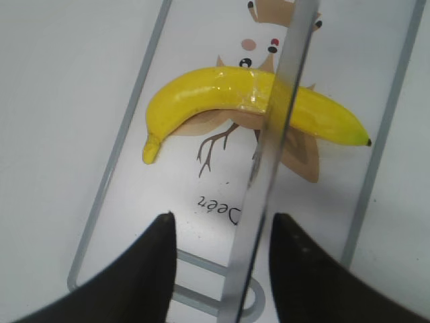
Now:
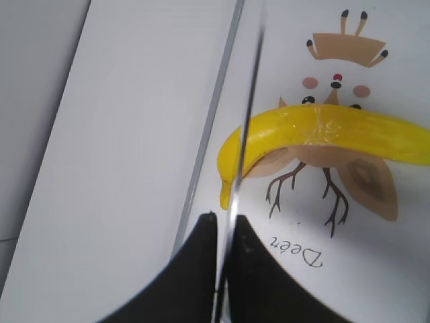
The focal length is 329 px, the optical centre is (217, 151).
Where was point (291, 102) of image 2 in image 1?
[228, 63]
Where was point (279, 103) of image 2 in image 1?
[217, 62]
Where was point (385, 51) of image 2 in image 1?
[320, 22]
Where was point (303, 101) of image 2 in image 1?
[240, 63]
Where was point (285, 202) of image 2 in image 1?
[215, 162]
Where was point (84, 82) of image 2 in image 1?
out of view
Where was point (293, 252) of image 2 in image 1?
[219, 211]
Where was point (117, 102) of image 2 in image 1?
[36, 44]
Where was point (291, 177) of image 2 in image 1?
[223, 137]
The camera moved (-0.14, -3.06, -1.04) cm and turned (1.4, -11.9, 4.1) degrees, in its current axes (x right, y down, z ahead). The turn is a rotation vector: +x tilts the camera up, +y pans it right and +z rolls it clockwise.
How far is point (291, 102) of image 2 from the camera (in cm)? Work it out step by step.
In image 1: (228, 63)
Lens distortion: small
Corrected for the turn = (228, 63) rotated by (-1.4, 11.9, -4.1) degrees = (291, 66)
Parallax in y = 66 - 102 = -36 px
Pixels from centre = 66 - 151 = -85 px
Depth = (focal length * move down - pixels from centre * move ahead) / parallax = (329 * (-3.06) - (-85) * (-1.04)) / (-36) = (-1006.74 - 88.4) / (-36) = -1095.14 / (-36) = 30.4 cm
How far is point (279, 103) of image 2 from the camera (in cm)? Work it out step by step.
In image 1: (217, 62)
Lens distortion: small
Corrected for the turn = (217, 62) rotated by (-1.4, 11.9, -4.1) degrees = (280, 67)
Parallax in y = 67 - 103 = -36 px
Pixels from centre = 67 - 151 = -84 px
Depth = (focal length * move down - pixels from centre * move ahead) / parallax = (329 * (-3.06) - (-84) * (-1.04)) / (-36) = (-1006.74 - 87.36) / (-36) = -1094.1 / (-36) = 30.4 cm
